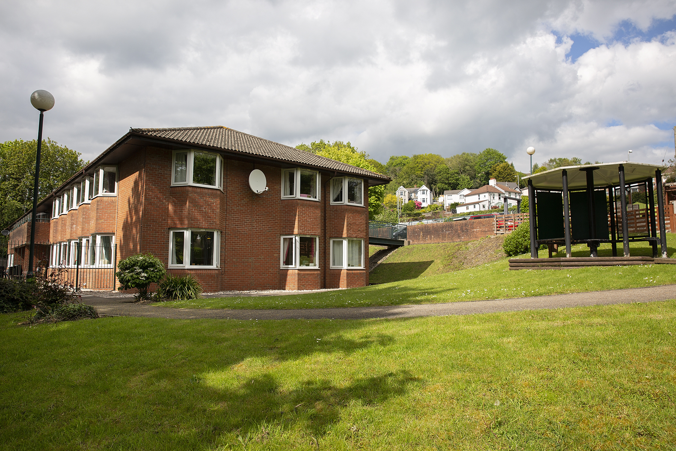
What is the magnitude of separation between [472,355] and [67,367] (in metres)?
4.83

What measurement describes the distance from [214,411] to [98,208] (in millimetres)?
18891

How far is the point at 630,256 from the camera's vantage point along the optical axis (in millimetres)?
13234

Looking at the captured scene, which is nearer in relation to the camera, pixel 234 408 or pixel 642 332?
pixel 234 408

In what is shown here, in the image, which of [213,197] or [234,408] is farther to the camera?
[213,197]

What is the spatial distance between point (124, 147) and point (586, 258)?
57.4 feet

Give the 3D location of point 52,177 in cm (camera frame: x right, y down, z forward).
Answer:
(-3135, -530, 4556)

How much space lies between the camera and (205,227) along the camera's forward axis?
16.6 meters

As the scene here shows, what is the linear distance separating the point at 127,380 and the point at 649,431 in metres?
4.83

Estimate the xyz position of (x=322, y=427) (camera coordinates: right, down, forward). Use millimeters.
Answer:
(-126, 1632, 3357)

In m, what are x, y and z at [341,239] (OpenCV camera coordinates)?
(0.18, 0.69, 20.92)

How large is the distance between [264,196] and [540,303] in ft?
44.3

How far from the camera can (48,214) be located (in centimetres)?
3678

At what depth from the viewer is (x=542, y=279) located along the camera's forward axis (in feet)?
38.7

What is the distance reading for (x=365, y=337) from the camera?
19.0 feet

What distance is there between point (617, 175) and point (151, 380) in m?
16.4

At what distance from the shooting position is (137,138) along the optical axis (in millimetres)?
15547

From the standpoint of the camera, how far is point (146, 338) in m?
6.12

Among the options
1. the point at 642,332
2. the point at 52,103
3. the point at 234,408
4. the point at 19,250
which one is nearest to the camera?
the point at 234,408

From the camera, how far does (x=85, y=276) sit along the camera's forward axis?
1984 cm

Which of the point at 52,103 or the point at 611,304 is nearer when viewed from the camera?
the point at 611,304

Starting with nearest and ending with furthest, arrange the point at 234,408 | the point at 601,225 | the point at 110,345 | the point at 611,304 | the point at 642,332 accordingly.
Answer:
the point at 234,408 < the point at 642,332 < the point at 110,345 < the point at 611,304 < the point at 601,225

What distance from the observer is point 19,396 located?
14.1 feet
